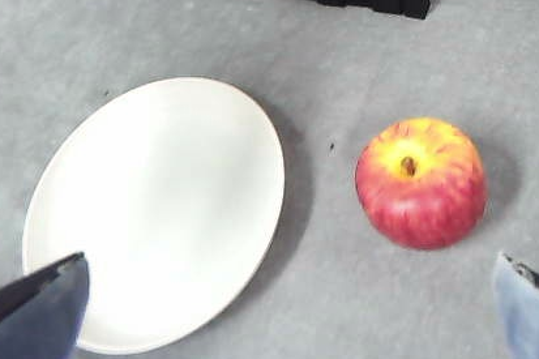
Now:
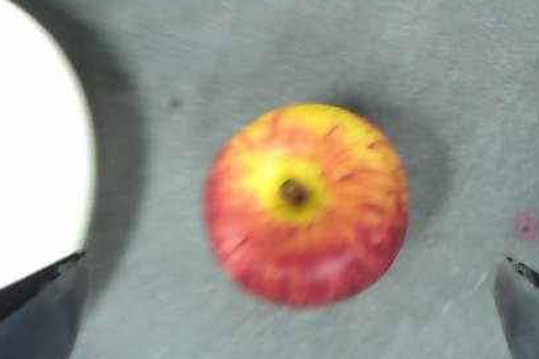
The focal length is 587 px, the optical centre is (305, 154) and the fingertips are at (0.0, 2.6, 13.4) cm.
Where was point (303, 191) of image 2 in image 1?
[415, 162]
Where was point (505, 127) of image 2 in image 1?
out of view
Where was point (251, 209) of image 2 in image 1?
[384, 174]
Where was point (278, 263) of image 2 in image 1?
[401, 200]
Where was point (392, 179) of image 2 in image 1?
[469, 152]
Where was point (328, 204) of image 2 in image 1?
[430, 166]
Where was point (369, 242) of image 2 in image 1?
[456, 185]
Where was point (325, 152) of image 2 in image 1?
[427, 138]
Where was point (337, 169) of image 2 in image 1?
[434, 146]
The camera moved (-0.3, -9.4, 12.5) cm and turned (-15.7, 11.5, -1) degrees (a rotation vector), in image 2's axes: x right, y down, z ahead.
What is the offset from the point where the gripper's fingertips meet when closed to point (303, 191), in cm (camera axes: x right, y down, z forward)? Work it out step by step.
In image 1: (415, 162)
Lens distortion: small
With the camera's turn undone = (415, 162) rotated by (15.7, -11.5, 1) degrees = (298, -1)
Parallax in y = -1 - 191 = -192 px
Pixels from centre = -1 - 154 = -155 px
Depth = (focal length · move down - pixels from centre · move ahead) / parallax = (587 · (-9.4) - (-155) · 12.5) / (-192) = (-5517.8 - (-1937.5)) / (-192) = -3580.3 / (-192) = 18.6 cm
Right of the camera = (x - centre x) · depth / focal length = (303 - 305) · 18.6 / 587 = -0.1 cm
Down from the camera = (y - centre y) · depth / focal length = (191 - 154) · 18.6 / 587 = 1.2 cm
From the fingertips = (right, down, depth) - fingertips = (-0.1, 1.2, 18.6) - (0.0, 2.6, 13.4) = (-0.1, -1.4, 5.2) cm
Is that point where the fingertips would close? no
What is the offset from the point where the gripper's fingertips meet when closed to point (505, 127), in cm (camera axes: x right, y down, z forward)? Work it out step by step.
In image 1: out of view, so can't triangulate
Depth by eye ≈ 24.6 cm
Right of the camera = (x - centre x) · depth / focal length = (505 - 305) · 24.6 / 587 = 8.4 cm
Down from the camera = (y - centre y) · depth / focal length = (127 - 154) · 24.6 / 587 = -1.1 cm
From the fingertips = (right, down, depth) - fingertips = (8.4, -1.1, 24.6) - (0.0, 2.6, 13.4) = (8.4, -3.7, 11.2) cm
Is that point where the fingertips would close? no
